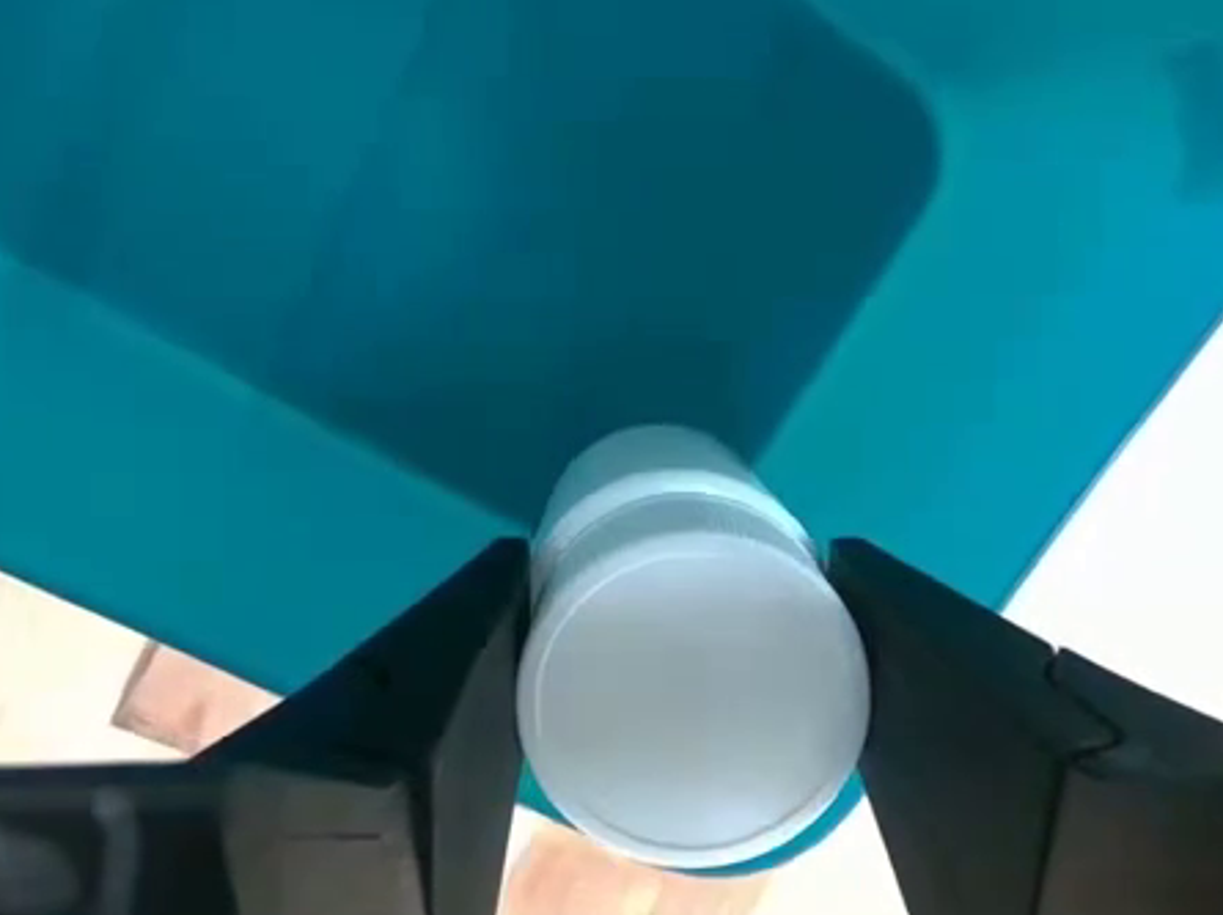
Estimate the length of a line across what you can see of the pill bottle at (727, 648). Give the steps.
Real size ≈ 3.3 cm
Edges: (523, 648), (864, 648)
Size in the image = 864 - 523 = 341 px
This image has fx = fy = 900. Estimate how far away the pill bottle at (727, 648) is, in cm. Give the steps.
Distance from the camera = focal length × real size / size in the image = 900 × 3.3 / 341 = 8.7 cm
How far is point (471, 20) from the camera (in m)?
0.143
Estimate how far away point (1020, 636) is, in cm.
8.0
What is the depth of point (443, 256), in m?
0.153
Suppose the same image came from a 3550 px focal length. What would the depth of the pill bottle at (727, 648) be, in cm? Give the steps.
Distance from the camera = focal length × real size / size in the image = 3550 × 3.3 / 341 = 34.4 cm
